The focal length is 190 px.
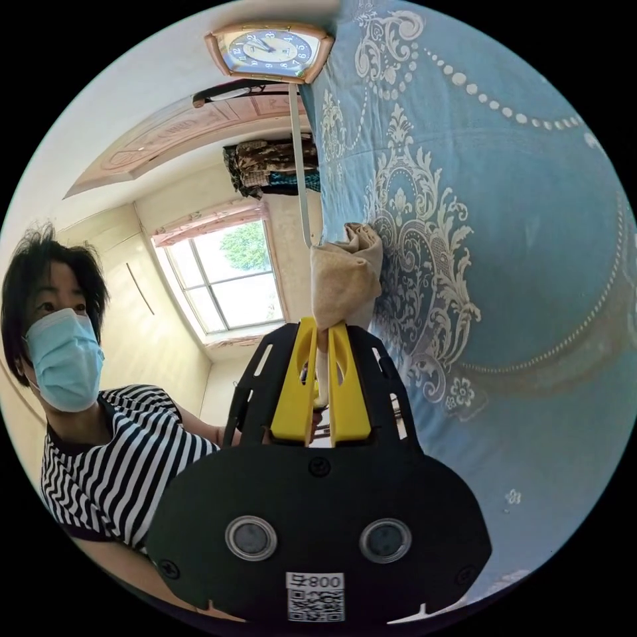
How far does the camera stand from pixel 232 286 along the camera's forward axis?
3497mm

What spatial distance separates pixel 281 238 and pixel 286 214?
0.421 metres

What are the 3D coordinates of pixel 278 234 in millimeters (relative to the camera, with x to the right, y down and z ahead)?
(-716, -1515, 2843)

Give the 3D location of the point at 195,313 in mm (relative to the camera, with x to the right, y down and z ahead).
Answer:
(-2913, -291, 3747)

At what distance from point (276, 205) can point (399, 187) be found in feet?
9.544

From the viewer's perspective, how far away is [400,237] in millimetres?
271

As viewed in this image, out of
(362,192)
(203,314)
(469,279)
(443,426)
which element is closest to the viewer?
(469,279)

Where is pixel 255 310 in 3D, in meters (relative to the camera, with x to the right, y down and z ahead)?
(-1.464, -0.340, 4.009)

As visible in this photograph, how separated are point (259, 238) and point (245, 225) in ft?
1.087

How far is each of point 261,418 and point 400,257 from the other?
0.311m

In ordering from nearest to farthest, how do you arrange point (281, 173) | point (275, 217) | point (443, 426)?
point (443, 426), point (281, 173), point (275, 217)

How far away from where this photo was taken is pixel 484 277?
0.138 m

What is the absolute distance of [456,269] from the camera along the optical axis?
6.91 inches

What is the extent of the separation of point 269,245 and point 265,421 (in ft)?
10.894

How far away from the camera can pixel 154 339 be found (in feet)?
8.392

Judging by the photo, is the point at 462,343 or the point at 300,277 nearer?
the point at 462,343

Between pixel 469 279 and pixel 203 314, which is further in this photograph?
pixel 203 314

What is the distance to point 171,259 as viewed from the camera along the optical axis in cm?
294.9

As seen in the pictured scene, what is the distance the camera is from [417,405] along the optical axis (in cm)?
29.7

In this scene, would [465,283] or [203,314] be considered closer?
[465,283]

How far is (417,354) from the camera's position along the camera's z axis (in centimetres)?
28.6

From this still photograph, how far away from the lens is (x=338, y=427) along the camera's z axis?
62 mm

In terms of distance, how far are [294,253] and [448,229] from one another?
3.233 metres
